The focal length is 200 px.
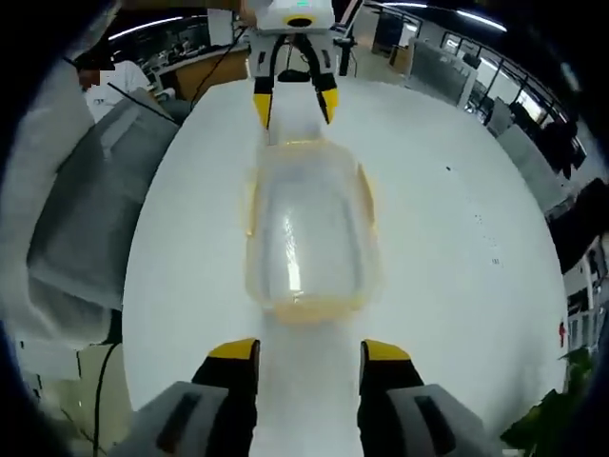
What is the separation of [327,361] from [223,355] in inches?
5.49

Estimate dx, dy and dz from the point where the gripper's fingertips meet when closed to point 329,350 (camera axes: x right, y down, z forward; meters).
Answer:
(0.014, 0.057, 0.058)

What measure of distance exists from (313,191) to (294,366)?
0.717 feet

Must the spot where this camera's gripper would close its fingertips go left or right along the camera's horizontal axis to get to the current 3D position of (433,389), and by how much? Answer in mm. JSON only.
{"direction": "right", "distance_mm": 37}

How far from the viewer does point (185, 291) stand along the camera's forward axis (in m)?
0.20

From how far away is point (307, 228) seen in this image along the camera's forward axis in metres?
0.24

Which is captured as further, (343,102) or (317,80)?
(343,102)

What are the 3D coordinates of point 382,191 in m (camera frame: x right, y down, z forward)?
(0.113, -0.076, 0.277)

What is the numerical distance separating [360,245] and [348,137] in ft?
0.73

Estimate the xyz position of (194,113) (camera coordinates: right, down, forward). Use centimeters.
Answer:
(-29.3, -34.0, 38.7)

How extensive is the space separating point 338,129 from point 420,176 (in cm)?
17.7

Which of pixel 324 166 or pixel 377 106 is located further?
pixel 377 106

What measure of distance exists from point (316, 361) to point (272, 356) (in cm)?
4.5

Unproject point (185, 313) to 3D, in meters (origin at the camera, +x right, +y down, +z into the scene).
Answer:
(-0.141, 0.083, 0.194)

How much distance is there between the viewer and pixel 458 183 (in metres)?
0.30

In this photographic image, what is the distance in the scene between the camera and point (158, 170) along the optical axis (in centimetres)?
29.3

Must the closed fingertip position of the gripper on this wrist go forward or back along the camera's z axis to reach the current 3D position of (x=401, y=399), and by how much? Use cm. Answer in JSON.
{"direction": "back", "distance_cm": 8.0}

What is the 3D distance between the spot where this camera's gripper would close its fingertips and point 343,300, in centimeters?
8.7

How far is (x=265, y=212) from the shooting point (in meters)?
0.25

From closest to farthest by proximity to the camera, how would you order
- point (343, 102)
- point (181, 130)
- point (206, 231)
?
1. point (206, 231)
2. point (181, 130)
3. point (343, 102)

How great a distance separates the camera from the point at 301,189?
0.27 metres

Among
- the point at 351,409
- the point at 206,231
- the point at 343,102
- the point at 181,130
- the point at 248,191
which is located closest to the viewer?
the point at 351,409

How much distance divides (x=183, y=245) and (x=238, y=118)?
30.4 centimetres

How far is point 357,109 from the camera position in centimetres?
39.3

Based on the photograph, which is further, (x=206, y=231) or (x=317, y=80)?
(x=206, y=231)

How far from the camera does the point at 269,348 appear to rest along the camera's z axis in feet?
0.61

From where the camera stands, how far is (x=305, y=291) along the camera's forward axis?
21.3cm
